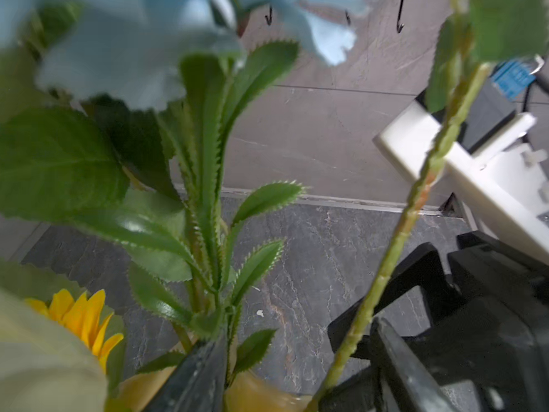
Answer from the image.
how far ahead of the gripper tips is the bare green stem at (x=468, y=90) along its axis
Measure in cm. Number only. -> 2.2
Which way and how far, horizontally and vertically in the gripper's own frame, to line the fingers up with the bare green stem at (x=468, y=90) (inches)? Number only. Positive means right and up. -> [2.0, 2.9]
